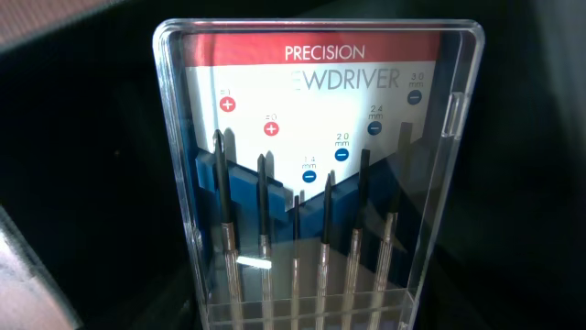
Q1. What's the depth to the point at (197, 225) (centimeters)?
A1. 8.2 cm

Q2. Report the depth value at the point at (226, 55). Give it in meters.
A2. 0.073 m

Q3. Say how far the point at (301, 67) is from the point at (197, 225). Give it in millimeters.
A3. 51 mm

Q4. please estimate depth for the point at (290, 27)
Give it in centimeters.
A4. 7.2 cm

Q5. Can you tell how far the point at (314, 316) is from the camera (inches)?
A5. 3.7 in

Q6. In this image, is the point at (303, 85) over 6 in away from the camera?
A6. no

